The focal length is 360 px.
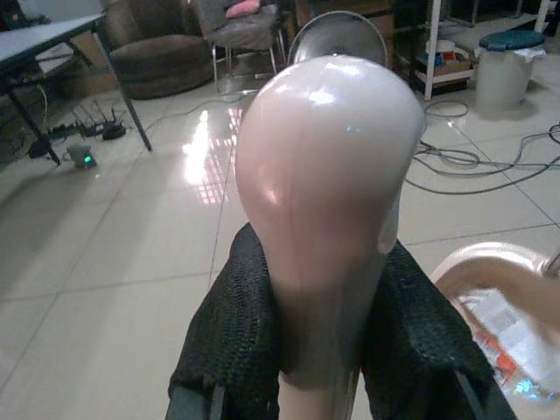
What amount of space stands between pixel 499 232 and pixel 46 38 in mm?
1512

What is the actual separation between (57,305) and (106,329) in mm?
222

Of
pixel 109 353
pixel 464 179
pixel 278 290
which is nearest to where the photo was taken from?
pixel 278 290

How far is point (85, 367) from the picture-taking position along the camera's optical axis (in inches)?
34.24

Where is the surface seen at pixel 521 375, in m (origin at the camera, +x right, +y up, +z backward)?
(0.308, -0.212, -0.459)

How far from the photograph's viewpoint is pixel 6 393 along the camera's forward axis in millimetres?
858

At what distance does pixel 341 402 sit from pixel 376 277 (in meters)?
0.043

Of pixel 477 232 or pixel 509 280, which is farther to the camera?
pixel 477 232

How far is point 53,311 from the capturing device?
3.370ft

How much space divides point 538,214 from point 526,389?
2.387 ft

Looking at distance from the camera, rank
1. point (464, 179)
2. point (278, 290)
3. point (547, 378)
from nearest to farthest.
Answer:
1. point (278, 290)
2. point (547, 378)
3. point (464, 179)

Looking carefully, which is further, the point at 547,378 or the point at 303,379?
the point at 547,378

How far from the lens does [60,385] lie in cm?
84.8

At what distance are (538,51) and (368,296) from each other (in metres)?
1.684

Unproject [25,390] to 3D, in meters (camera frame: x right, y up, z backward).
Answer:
(-0.623, -0.431, -0.854)

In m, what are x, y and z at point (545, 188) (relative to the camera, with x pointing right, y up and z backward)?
(0.802, 0.071, -1.084)

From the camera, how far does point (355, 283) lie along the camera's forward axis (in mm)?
60

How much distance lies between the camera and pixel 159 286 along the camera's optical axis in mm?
1033

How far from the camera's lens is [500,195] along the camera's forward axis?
1.095 meters

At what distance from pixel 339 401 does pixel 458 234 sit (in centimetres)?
103.6

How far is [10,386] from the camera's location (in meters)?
0.871

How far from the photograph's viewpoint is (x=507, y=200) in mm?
1074

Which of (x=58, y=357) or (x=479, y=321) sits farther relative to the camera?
(x=58, y=357)
